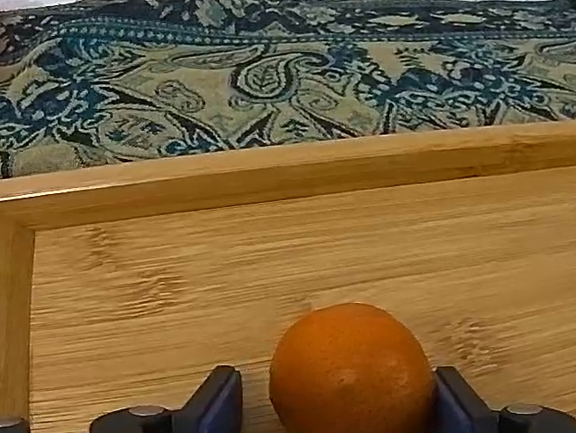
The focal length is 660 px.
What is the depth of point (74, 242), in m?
0.215
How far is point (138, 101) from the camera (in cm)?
30.2
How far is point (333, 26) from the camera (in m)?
0.402
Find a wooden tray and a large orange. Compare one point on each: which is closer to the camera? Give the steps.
Wooden tray: at (549, 260), depth ≈ 23.0 cm
Large orange: at (349, 375), depth ≈ 13.5 cm
Compare the depths: 13.5 < 23.0
Answer: large orange
